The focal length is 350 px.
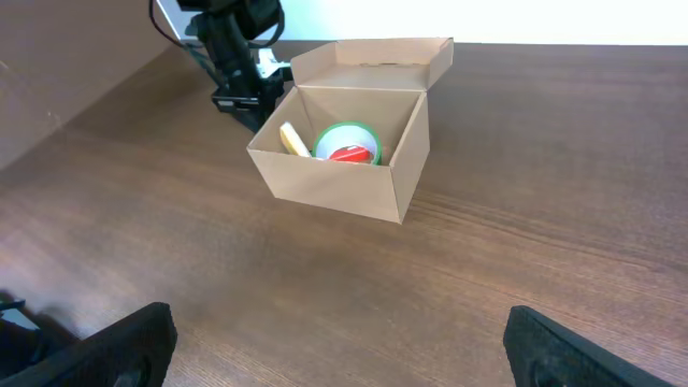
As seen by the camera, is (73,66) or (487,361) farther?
(73,66)

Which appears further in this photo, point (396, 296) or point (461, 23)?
point (461, 23)

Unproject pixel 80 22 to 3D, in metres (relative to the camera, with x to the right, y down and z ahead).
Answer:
(-0.621, -0.405, 0.821)

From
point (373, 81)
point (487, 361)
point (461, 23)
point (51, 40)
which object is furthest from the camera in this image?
point (51, 40)

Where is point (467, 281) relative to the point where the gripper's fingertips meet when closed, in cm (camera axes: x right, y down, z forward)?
(13.2, 5.8, 26.8)

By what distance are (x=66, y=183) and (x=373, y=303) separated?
25.94 inches

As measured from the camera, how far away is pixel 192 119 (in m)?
0.72

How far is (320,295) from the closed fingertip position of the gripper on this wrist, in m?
0.31

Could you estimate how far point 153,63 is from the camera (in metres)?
0.97

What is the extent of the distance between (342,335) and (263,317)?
0.09 metres

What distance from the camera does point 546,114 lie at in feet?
1.61

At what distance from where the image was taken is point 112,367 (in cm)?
7.0

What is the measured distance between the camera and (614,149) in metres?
0.43

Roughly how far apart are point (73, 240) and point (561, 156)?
28.71 inches

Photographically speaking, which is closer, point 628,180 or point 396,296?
point 396,296

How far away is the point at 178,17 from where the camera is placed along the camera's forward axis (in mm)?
973

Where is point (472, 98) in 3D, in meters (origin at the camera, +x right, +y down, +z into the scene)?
(0.210, -0.150, 0.554)

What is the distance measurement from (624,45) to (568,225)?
0.38 metres

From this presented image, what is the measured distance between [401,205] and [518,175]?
15.6cm

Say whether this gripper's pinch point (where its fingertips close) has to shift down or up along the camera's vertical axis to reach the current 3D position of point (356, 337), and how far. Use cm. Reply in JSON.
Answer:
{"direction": "down", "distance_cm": 11.2}

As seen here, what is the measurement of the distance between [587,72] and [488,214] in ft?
1.04

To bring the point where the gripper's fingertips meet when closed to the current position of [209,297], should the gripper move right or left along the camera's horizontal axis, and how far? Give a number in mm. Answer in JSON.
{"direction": "left", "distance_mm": 161}

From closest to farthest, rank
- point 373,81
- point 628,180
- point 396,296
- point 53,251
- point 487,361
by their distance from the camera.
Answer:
1. point 487,361
2. point 396,296
3. point 628,180
4. point 373,81
5. point 53,251

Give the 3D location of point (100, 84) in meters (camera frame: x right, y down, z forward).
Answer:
(-0.620, -0.278, 0.891)

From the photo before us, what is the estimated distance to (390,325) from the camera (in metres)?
0.35

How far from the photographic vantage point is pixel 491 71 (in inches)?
23.21

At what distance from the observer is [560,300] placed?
0.33 metres
